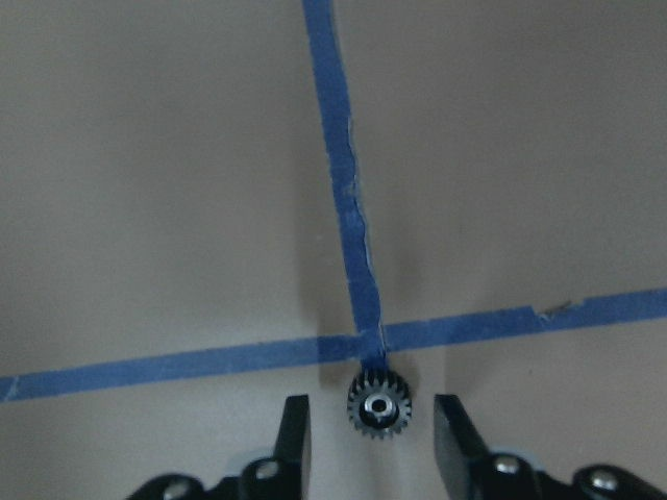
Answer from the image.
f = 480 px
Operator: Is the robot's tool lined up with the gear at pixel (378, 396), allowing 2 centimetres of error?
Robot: yes
